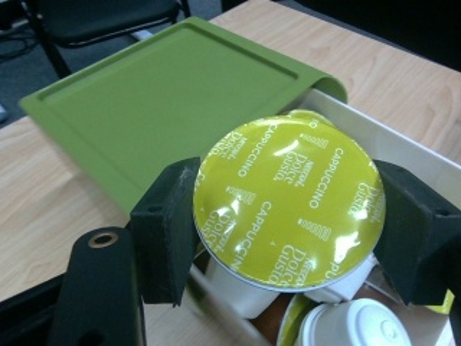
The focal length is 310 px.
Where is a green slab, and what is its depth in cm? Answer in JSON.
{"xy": [137, 114], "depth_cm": 17.6}
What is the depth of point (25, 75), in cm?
139.8
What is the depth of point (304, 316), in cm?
17.2
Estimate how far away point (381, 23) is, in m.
0.587
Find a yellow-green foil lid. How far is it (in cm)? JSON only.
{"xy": [290, 195], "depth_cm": 7.5}
